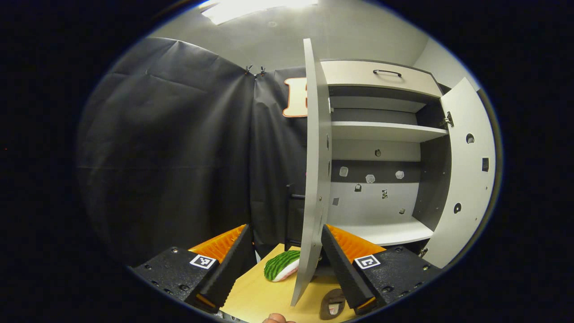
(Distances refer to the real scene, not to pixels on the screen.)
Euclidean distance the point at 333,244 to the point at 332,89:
538 millimeters
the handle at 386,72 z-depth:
328 millimeters
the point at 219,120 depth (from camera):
651 millimeters
